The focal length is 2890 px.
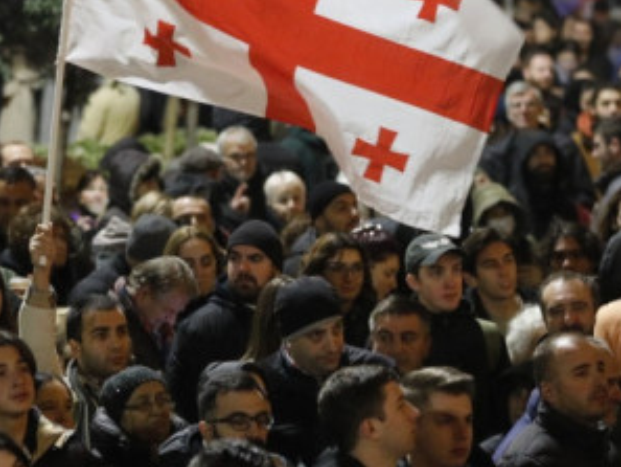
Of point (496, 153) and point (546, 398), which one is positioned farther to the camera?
point (496, 153)

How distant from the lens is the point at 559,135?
18103 mm

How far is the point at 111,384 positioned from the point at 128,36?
1584mm

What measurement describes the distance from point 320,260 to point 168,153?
335 inches

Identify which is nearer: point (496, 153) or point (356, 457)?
point (356, 457)

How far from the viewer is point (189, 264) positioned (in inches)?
511

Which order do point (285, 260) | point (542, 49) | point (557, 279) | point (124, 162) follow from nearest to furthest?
point (557, 279) → point (285, 260) → point (124, 162) → point (542, 49)

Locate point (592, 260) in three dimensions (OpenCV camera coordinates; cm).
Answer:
(137, 13, 1398)

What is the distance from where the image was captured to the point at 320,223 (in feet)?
48.6

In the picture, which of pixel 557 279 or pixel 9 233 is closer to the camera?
pixel 557 279

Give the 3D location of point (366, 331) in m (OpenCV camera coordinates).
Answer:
(0.25, 0.43, 12.66)

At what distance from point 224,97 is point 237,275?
4.08 ft

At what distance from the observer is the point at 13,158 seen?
17.5m

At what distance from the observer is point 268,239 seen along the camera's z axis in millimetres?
12676

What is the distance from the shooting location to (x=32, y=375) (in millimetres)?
9959

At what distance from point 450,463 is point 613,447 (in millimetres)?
803

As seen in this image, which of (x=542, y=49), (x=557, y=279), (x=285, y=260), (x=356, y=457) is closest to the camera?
(x=356, y=457)

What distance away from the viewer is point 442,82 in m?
11.8

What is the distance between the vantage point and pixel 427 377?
9631 millimetres

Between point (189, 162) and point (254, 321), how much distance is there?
4.77 m

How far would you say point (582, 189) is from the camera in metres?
17.4

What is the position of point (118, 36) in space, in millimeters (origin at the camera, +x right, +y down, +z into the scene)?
(-757, -774, 11397)

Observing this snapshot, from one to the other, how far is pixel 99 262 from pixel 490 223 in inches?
77.3
